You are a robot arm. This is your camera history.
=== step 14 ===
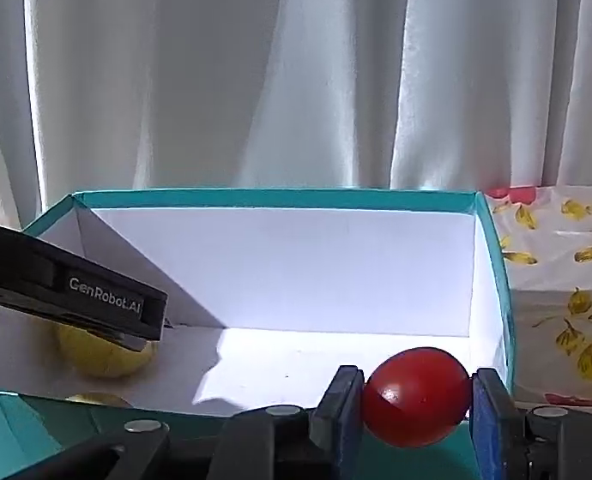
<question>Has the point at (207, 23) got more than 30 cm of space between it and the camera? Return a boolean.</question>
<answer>true</answer>
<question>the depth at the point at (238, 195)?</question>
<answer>41.5 cm</answer>
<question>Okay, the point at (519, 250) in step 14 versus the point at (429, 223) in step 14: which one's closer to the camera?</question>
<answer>the point at (429, 223) in step 14</answer>
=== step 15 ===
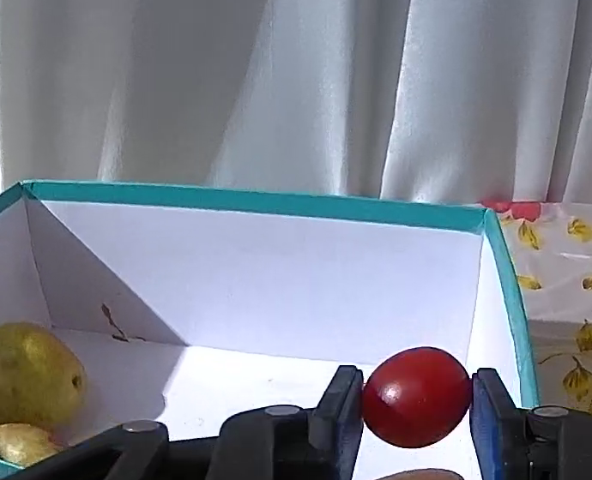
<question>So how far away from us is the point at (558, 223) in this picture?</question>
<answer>53.4 cm</answer>
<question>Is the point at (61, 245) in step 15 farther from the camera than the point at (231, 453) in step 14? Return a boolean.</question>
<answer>true</answer>
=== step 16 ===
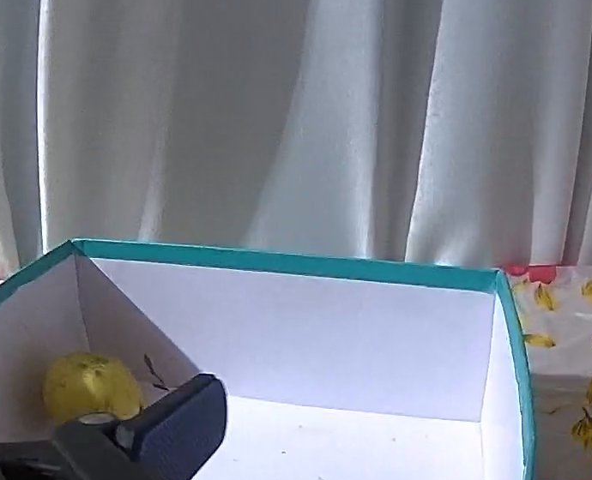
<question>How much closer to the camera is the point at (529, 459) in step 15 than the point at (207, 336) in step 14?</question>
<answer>36.8 cm</answer>
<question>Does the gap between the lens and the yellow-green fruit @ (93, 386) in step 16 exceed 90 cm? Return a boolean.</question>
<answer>false</answer>
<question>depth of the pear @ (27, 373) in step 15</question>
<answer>31.7 cm</answer>
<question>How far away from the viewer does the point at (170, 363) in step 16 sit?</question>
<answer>43.5 cm</answer>
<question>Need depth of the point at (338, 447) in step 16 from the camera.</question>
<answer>37.6 cm</answer>
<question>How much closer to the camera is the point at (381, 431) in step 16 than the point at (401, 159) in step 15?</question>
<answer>16.1 cm</answer>
